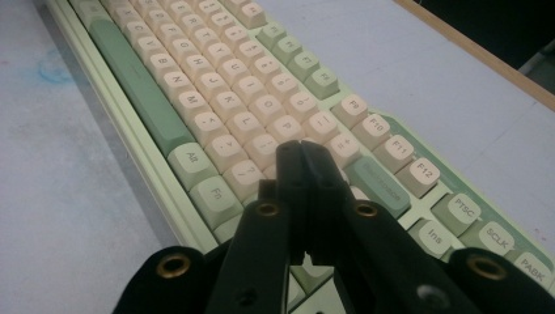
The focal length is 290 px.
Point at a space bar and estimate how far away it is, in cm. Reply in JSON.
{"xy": [168, 131], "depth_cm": 14.8}
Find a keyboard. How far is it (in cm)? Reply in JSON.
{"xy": [216, 89], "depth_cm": 17.3}
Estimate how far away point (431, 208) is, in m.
0.156
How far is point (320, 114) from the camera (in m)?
0.170
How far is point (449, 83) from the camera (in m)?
0.296
